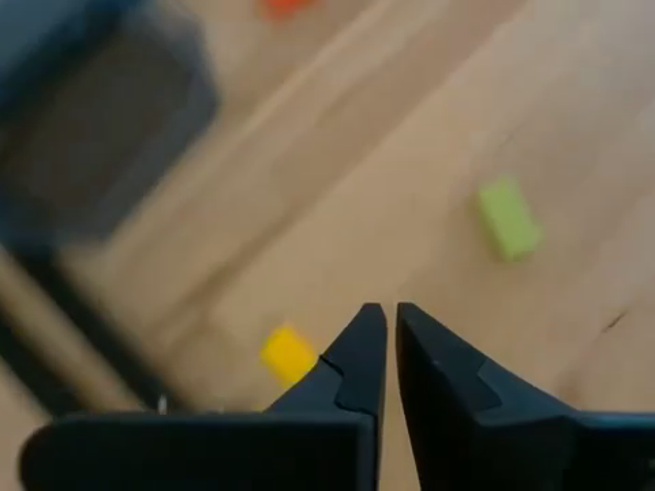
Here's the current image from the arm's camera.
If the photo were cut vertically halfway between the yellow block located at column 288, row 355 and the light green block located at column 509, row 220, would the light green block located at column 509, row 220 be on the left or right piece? Right
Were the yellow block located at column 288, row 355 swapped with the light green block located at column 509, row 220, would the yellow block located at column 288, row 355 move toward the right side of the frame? Yes
